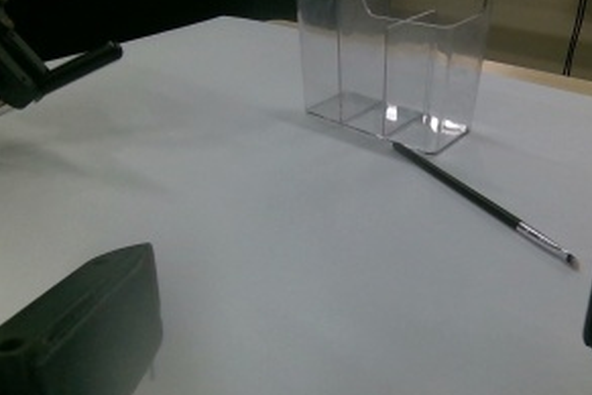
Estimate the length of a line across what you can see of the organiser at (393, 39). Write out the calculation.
Real size ~ 13.2 cm
Opposite edges: (304, 69), (481, 69)
Size in the image = 481 - 304 = 177 px
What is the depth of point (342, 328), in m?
0.192
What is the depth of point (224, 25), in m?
0.615
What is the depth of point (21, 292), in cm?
21.5
